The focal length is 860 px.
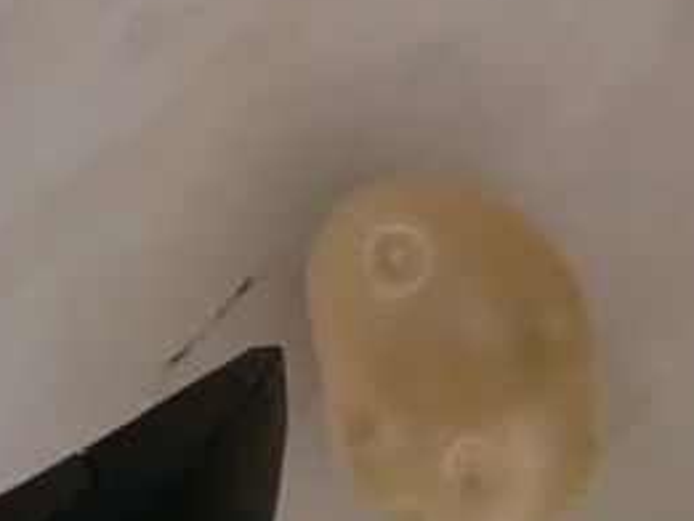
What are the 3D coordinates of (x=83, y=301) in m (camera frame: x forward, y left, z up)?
(0.145, 0.043, -0.007)

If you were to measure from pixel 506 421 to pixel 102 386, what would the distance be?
6.9cm

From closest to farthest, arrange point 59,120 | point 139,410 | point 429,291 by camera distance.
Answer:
point 139,410 → point 429,291 → point 59,120

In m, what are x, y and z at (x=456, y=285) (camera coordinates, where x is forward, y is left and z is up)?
(0.118, -0.015, -0.003)

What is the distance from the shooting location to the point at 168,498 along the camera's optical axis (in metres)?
0.079

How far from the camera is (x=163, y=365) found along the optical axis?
0.147m

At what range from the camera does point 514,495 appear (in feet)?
0.389

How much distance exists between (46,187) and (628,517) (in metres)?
0.117

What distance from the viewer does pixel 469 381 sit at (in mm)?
116

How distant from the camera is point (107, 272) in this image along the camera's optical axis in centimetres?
14.5

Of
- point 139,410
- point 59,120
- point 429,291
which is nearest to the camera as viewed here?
point 139,410

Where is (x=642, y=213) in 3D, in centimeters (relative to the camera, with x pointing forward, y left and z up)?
(15.0, -5.3, 0.8)

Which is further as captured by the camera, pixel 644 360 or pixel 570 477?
pixel 644 360

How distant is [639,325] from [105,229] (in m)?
0.094

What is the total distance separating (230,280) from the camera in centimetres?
14.6

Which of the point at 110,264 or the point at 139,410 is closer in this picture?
the point at 139,410

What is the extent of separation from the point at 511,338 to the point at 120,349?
67 mm

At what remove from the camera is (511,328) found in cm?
11.7

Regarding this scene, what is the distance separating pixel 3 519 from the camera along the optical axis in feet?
0.217

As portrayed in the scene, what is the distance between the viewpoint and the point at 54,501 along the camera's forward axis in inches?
2.73

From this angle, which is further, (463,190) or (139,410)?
(463,190)

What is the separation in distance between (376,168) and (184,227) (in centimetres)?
3.3

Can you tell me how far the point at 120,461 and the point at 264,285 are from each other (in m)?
0.071
